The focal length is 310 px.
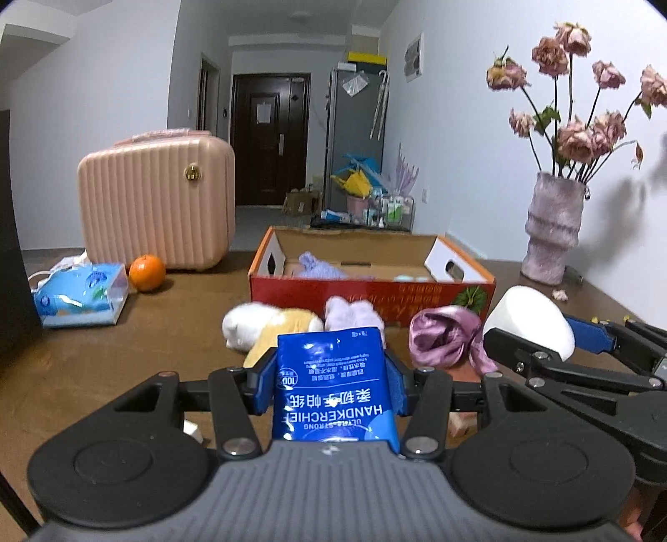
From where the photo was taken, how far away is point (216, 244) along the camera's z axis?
0.523 m

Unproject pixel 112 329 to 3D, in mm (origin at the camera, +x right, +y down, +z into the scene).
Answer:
(-302, 70, 349)

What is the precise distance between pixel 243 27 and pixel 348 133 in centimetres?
245.3

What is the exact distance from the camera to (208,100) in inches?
131.80

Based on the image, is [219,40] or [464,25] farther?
[219,40]

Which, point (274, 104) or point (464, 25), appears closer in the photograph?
point (464, 25)

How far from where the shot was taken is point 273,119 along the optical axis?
14.058 feet

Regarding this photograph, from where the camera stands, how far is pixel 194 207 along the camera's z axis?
481 mm

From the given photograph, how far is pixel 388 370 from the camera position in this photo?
13.1 cm

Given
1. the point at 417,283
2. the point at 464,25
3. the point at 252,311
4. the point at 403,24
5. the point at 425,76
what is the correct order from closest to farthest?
the point at 252,311
the point at 417,283
the point at 464,25
the point at 425,76
the point at 403,24

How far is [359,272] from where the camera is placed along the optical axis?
580 mm

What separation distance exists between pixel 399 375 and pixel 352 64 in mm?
3294

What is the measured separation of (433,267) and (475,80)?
1.207 m

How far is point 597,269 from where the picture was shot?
609 millimetres

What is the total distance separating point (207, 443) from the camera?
0.730 ft

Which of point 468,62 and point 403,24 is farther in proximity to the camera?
point 403,24

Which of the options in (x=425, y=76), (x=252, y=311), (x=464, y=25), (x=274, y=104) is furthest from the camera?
(x=274, y=104)

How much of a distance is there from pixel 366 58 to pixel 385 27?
20.46 inches

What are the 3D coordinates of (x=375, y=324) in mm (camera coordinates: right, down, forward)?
(45, 47, 320)

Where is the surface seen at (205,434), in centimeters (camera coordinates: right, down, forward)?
(-11.0, 13.5, 23.2)

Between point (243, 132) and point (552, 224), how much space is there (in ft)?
15.467

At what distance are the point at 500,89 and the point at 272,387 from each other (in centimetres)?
52.7

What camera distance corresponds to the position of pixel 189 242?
0.505 m
